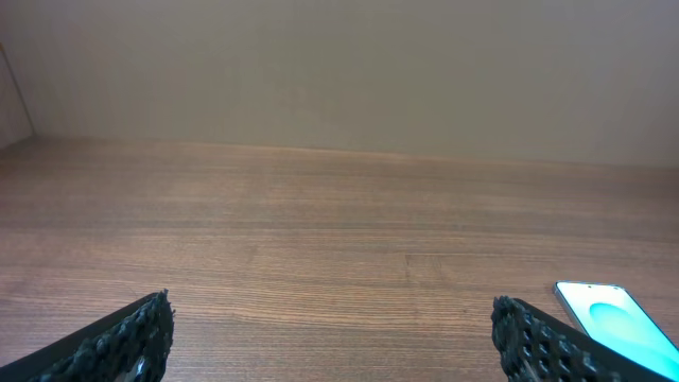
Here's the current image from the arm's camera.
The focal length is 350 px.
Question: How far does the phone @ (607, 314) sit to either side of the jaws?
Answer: Right: 24.8cm.

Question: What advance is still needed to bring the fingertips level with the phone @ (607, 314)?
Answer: Roughly 16.3cm.

